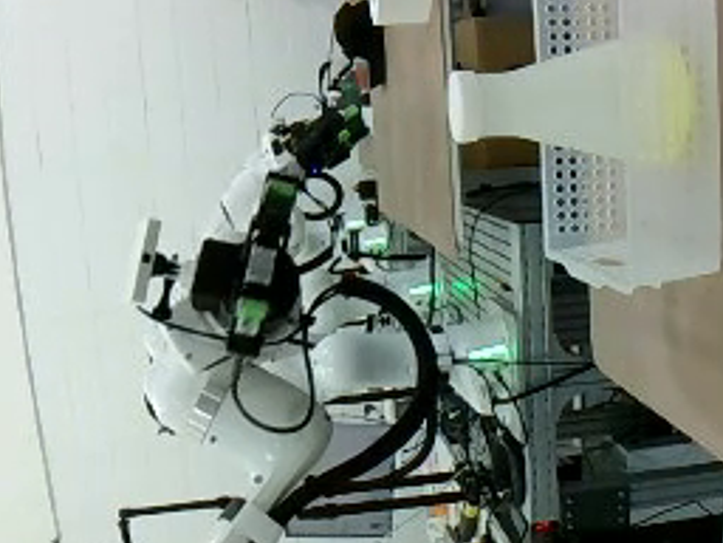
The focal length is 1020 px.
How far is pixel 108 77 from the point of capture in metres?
4.861

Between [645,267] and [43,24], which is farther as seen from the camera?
[43,24]

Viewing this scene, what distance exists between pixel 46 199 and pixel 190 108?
2.732 ft

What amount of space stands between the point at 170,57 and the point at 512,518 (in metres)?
3.519

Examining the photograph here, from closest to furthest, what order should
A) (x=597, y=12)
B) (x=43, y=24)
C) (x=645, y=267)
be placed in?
(x=645, y=267) < (x=597, y=12) < (x=43, y=24)

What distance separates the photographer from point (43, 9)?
15.552 feet

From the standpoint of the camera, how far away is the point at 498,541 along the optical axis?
6.697ft

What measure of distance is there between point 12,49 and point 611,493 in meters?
3.847

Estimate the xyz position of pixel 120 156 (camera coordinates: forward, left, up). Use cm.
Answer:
(492.4, 118.7, 57.3)

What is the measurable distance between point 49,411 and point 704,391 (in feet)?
15.382

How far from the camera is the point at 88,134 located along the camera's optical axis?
487.0 centimetres

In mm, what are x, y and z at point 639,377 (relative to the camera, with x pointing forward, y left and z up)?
(873, -245, -91)

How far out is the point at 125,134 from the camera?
4.918 m

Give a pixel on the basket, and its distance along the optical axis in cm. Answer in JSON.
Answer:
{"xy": [636, 230], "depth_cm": 67.2}

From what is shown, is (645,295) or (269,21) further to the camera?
(269,21)

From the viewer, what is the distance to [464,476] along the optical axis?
7.421 ft

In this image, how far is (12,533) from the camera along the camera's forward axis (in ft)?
16.335

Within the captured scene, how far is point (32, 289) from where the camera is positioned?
4.900 m
